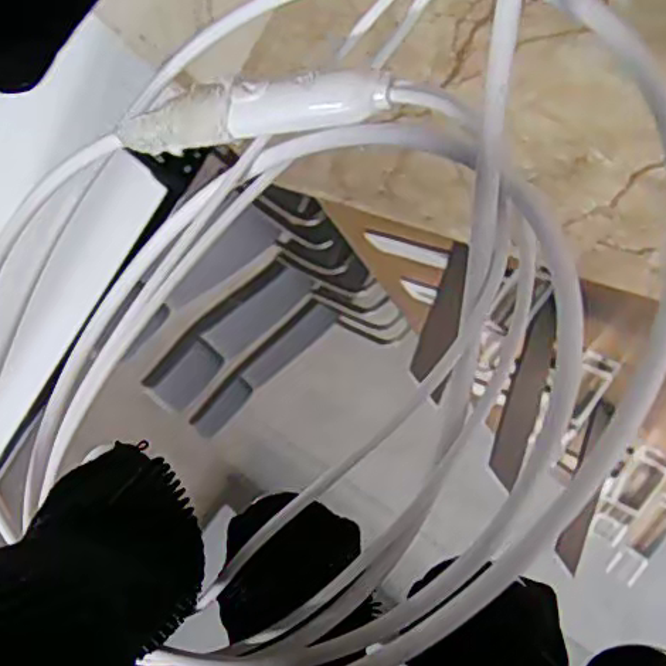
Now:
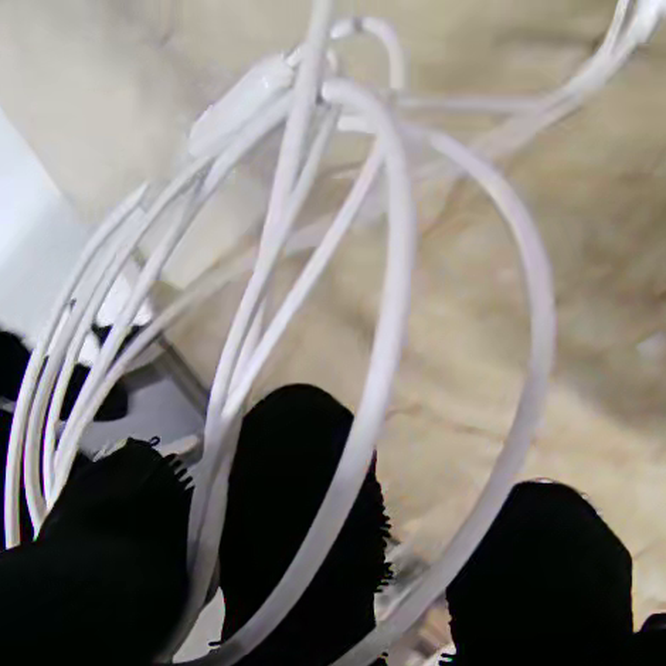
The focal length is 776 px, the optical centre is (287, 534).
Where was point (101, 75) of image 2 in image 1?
out of view
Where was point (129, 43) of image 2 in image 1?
out of view
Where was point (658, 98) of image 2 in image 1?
out of view
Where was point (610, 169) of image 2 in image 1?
out of view
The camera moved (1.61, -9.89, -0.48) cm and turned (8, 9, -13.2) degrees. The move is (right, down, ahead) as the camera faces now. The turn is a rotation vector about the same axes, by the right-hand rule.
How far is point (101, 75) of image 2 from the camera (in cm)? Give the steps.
Match in image 1: out of view, so can't triangulate
Depth ≈ 39.4 cm
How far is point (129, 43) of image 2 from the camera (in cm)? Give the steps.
Match in image 1: out of view, so can't triangulate
Depth ≈ 33.4 cm
